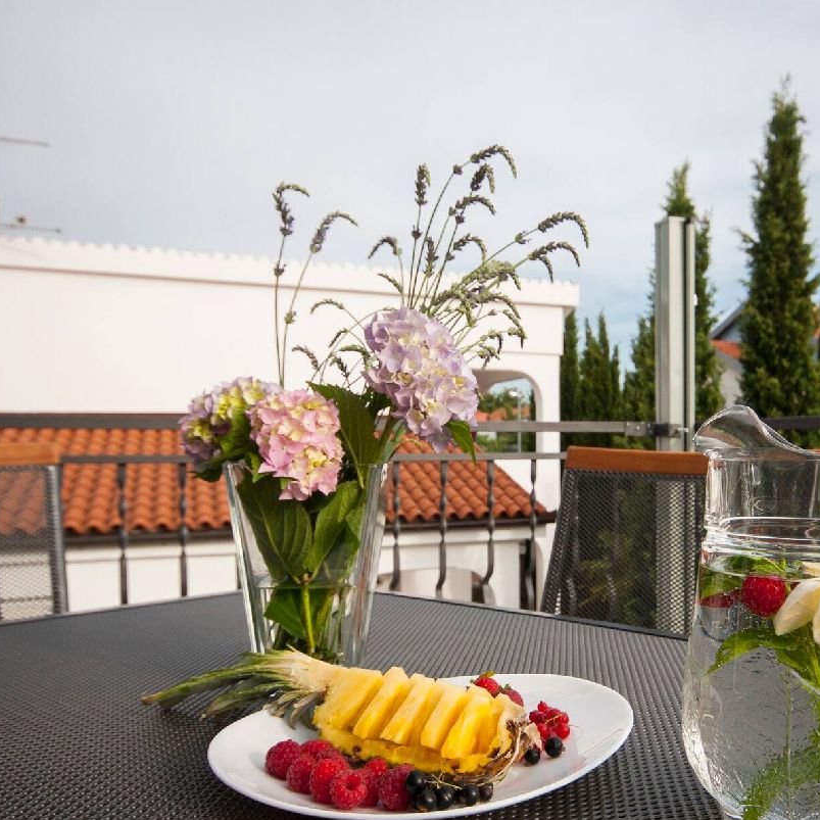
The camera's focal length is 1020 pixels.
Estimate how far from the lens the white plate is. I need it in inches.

23.7 in

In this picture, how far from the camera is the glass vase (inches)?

32.0 in

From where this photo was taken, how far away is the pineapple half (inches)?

24.0 in

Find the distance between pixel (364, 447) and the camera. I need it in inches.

32.2 in

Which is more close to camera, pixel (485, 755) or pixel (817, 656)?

pixel (817, 656)

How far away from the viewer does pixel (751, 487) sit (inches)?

22.0 in

